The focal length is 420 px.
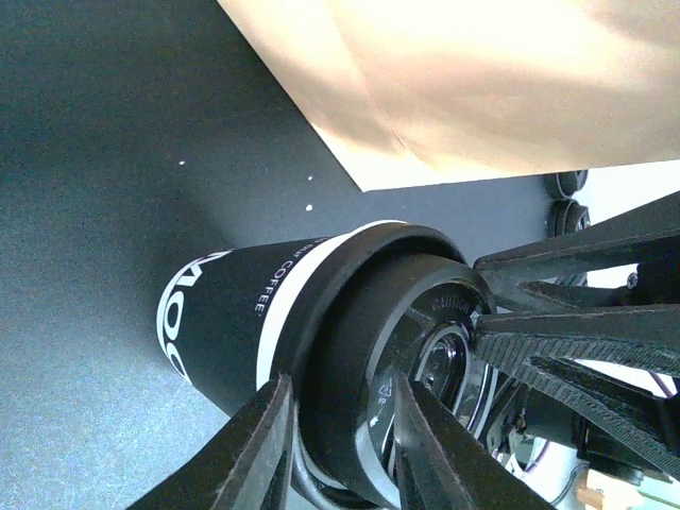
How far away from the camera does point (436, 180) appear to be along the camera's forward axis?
23.5 cm

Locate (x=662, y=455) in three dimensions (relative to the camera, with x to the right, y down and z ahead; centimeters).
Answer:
(9.2, 5.6, 11.8)

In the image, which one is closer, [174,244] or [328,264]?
[328,264]

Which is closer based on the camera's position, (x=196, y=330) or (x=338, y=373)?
(x=338, y=373)

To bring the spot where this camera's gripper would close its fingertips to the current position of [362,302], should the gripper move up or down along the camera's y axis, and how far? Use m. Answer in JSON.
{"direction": "up", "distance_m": 0.022}

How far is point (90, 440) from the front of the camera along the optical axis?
6.64 inches

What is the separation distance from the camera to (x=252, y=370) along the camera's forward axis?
0.361ft

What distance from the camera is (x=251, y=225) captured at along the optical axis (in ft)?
0.72

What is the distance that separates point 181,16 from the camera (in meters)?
0.19

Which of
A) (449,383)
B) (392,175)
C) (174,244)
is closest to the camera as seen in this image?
(449,383)

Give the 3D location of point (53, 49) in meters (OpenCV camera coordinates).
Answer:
(-0.107, -0.078, 0.153)

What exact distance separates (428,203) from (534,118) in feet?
0.55

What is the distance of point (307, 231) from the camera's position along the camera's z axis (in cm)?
24.7

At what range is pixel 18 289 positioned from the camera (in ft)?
0.49

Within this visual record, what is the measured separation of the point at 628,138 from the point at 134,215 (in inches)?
8.05

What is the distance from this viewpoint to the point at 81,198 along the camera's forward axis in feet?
0.53

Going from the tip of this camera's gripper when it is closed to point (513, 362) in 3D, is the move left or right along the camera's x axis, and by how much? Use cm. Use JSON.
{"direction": "right", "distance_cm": 5.0}

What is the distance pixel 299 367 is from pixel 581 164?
159mm

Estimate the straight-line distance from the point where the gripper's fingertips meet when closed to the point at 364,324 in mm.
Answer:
18

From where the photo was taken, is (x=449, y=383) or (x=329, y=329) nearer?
(x=329, y=329)

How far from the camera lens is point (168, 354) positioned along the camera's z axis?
0.17 m

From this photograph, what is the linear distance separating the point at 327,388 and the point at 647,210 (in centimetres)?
10.6

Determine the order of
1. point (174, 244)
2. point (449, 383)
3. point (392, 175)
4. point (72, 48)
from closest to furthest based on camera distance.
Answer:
point (449, 383) → point (72, 48) → point (174, 244) → point (392, 175)

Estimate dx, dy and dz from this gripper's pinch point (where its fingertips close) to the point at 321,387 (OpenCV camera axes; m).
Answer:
(-0.005, -0.002, 0.003)

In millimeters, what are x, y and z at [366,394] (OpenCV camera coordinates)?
(6, 31, 95)

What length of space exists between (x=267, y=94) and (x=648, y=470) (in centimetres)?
44.2

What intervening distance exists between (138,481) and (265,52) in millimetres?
213
